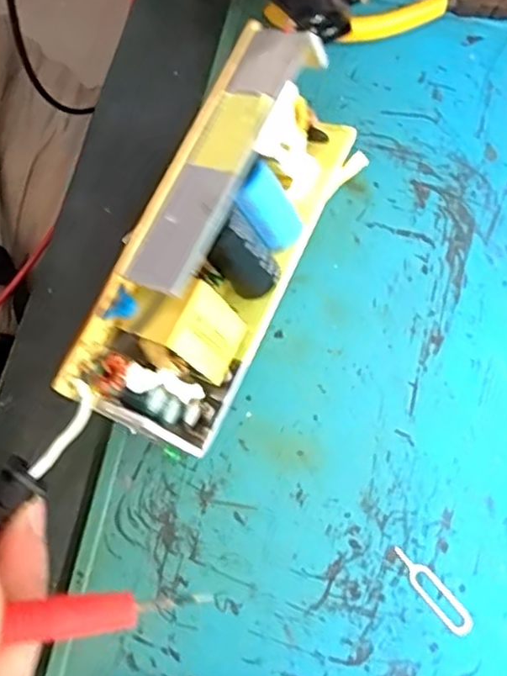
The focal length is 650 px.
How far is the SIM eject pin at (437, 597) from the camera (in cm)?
21.4
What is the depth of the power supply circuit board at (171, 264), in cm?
21.2
